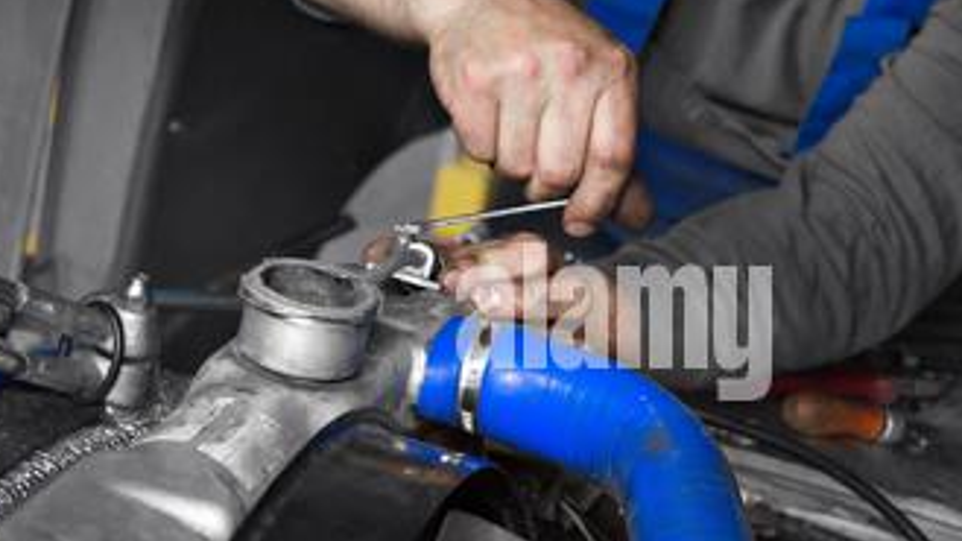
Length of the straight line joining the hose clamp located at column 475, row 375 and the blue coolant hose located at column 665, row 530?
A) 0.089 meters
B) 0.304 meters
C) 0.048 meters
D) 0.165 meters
D
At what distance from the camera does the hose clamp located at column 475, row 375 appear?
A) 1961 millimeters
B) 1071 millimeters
B
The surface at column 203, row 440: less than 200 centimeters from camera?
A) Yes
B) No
A
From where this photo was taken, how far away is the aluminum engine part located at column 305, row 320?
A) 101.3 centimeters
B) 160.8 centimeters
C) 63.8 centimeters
A
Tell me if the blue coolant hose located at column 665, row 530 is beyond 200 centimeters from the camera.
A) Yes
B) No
B
